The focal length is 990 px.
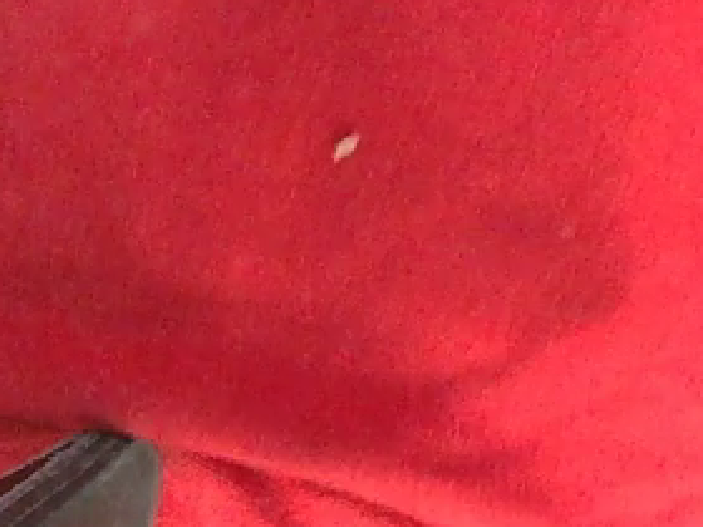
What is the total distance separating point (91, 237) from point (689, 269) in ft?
0.32

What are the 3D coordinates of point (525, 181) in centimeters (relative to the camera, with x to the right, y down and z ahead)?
(2.7, -1.2, 15.1)

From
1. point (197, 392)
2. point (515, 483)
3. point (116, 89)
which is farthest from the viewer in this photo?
point (515, 483)

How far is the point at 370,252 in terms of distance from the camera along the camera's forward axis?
150 millimetres

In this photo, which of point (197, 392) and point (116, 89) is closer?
point (116, 89)

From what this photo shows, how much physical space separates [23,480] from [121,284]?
0.116 feet

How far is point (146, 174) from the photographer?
5.44 inches

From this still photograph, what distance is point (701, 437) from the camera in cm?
18.1

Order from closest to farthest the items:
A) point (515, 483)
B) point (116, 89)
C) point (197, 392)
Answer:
point (116, 89), point (197, 392), point (515, 483)

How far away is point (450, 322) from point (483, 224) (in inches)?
0.68

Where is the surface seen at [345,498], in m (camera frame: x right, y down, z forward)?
(-0.001, 0.040, 0.167)

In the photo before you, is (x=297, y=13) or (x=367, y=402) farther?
(x=367, y=402)

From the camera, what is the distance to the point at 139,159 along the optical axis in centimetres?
13.7

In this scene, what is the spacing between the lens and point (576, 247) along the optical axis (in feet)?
0.52

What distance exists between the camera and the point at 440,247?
0.500 feet

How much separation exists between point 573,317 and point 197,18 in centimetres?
7.7

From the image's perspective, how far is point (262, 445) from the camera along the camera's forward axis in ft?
0.52

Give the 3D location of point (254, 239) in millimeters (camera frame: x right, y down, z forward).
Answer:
(-14, -3, 145)

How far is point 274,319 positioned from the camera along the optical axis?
5.95 inches

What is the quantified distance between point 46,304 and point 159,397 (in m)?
0.02

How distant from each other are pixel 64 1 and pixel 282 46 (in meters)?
0.03

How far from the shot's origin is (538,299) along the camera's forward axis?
160 mm

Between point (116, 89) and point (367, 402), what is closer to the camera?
point (116, 89)
